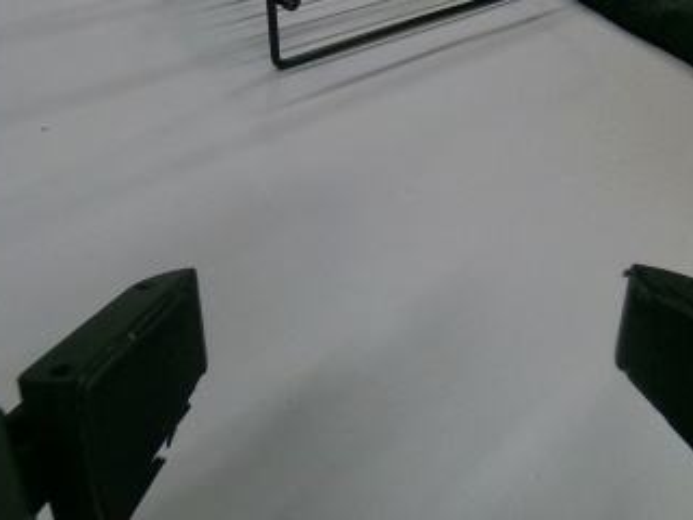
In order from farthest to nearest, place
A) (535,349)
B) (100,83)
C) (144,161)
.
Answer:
(100,83)
(144,161)
(535,349)

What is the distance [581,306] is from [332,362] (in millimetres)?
90

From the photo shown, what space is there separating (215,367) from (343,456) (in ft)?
0.149

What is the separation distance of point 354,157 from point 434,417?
11.2 cm

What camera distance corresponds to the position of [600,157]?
212 mm

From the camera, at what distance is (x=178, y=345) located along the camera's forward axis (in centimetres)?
8.6

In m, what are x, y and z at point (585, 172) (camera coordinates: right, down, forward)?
(0.106, -0.039, 0.205)

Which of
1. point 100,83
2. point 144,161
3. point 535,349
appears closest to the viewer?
point 535,349

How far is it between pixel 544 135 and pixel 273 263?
0.470ft

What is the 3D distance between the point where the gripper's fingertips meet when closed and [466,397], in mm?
49

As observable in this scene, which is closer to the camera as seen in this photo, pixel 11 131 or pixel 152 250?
pixel 152 250

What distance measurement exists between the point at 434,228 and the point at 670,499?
0.110m

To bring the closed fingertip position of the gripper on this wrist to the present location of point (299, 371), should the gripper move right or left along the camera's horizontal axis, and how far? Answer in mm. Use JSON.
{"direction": "left", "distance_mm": 27}

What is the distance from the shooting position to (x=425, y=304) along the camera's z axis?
0.522ft

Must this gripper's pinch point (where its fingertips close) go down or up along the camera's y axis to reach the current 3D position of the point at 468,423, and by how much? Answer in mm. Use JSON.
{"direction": "down", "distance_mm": 40}

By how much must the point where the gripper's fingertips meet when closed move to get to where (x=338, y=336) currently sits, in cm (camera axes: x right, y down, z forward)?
(-1.6, 1.7, 3.6)

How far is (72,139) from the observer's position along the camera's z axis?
7.61 inches

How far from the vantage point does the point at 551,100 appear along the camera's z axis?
0.235 m

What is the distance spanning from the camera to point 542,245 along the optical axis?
17.8cm

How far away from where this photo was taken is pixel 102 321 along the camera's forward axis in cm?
7.6

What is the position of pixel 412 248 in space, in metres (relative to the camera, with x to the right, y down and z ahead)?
(0.024, -0.004, 0.173)

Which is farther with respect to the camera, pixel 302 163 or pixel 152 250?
pixel 302 163

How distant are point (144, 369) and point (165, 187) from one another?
0.122 m

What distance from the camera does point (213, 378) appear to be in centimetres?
13.9

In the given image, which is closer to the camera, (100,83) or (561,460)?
(561,460)

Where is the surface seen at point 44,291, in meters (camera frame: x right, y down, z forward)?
(-0.096, 0.010, 0.152)

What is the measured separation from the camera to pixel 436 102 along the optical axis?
22.6cm
